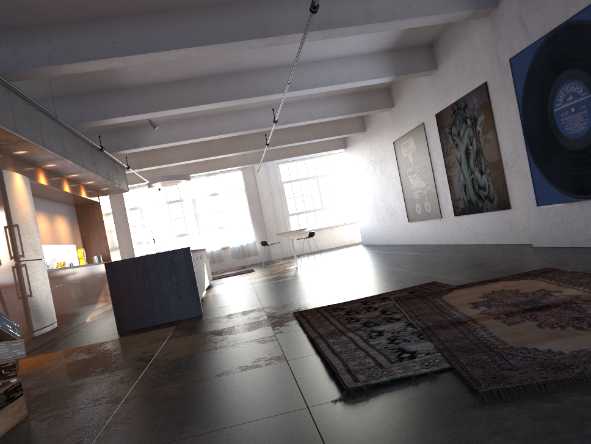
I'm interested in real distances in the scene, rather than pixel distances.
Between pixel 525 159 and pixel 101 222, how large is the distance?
30.8ft

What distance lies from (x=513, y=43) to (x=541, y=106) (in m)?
1.04

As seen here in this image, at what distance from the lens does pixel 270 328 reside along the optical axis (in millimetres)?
5257

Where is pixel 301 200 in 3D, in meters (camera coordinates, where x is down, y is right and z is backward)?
(-0.87, 0.24, -21.89)

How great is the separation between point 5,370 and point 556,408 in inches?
130

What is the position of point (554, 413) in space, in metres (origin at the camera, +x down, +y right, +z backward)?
(0.73, 0.99, -2.00)

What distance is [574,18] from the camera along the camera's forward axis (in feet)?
19.9

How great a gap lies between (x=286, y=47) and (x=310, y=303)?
4749 mm

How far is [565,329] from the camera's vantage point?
302cm

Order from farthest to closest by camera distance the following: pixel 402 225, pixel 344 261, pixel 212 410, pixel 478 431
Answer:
1. pixel 402 225
2. pixel 344 261
3. pixel 212 410
4. pixel 478 431

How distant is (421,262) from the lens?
8.84m

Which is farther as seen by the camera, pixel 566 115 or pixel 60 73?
pixel 60 73

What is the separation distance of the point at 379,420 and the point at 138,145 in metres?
11.4

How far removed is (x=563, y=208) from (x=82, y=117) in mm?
7921

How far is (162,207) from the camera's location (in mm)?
20968

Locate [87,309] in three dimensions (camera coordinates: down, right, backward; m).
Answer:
(1.61, -3.81, -10.08)

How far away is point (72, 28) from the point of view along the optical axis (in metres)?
6.94

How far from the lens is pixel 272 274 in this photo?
1308 centimetres

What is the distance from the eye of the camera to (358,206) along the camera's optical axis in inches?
745

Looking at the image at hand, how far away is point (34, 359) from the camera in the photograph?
642cm

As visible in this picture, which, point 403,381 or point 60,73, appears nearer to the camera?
point 403,381

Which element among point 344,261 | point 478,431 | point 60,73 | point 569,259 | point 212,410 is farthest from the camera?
point 344,261

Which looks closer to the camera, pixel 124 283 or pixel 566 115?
pixel 566 115
